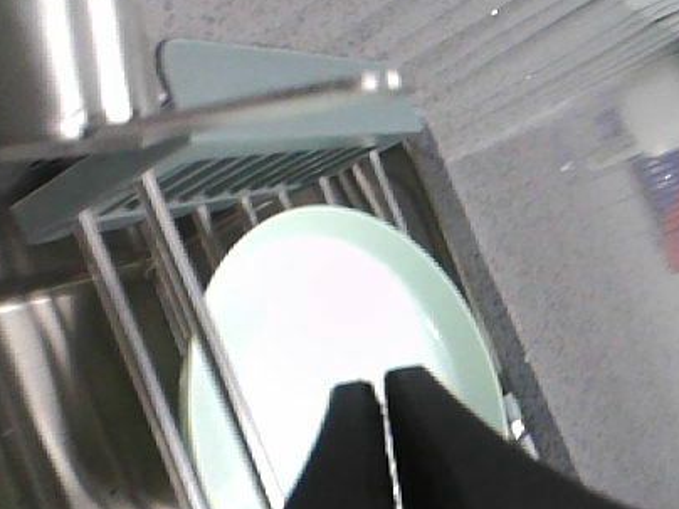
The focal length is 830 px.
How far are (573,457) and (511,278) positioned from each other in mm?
123

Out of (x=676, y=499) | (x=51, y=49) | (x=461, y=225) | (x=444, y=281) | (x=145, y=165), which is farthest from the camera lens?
(x=676, y=499)

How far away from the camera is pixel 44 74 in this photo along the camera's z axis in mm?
172

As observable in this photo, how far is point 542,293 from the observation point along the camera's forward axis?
22.92 inches

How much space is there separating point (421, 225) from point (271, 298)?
0.626 feet

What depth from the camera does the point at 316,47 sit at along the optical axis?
46.1 cm

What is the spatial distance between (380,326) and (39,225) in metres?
0.164

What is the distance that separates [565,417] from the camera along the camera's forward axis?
0.550m

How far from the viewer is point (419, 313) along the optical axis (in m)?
0.405

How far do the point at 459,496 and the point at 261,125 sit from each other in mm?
202

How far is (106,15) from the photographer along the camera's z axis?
0.595ft

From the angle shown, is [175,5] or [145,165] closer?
[145,165]

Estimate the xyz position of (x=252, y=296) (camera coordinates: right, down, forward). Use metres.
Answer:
(-0.034, 0.017, 0.328)

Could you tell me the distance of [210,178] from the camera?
292mm

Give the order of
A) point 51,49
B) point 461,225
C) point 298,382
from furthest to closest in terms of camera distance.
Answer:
point 461,225
point 298,382
point 51,49

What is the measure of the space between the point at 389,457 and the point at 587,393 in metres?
0.516

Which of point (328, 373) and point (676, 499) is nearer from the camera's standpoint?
point (328, 373)

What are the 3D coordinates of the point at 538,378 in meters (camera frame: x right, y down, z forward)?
(0.125, 0.078, 0.524)

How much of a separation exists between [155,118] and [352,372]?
0.210m

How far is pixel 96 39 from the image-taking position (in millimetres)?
178

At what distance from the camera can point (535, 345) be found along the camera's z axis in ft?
1.766

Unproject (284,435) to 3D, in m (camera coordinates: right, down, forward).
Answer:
(-0.022, 0.072, 0.327)

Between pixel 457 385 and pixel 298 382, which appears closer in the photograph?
pixel 298 382
